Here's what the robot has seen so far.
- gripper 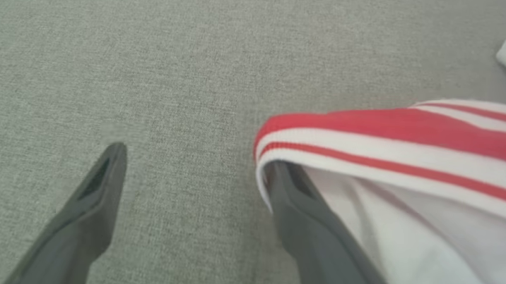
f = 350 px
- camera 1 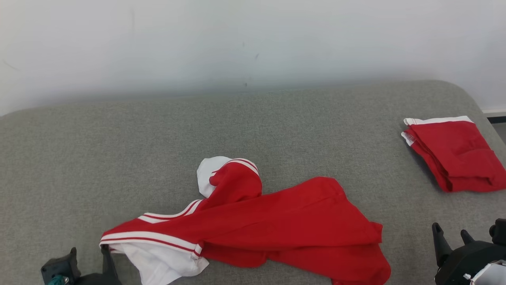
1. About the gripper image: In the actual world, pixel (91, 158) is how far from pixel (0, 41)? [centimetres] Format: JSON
{"result_cm": 12.8}
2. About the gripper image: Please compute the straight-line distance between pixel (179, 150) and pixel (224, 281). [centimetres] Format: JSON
{"result_cm": 6.5}
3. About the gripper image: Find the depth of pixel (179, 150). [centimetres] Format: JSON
{"result_cm": 16.5}
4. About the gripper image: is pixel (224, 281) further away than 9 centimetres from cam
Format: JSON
{"result": true}
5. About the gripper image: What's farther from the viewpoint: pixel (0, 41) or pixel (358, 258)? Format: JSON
{"result": "pixel (0, 41)"}
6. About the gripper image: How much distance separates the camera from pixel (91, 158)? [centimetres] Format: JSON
{"result_cm": 15.7}
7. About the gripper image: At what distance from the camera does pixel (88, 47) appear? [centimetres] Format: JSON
{"result_cm": 20.5}
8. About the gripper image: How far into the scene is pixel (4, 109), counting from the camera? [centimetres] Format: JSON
{"result_cm": 16.9}
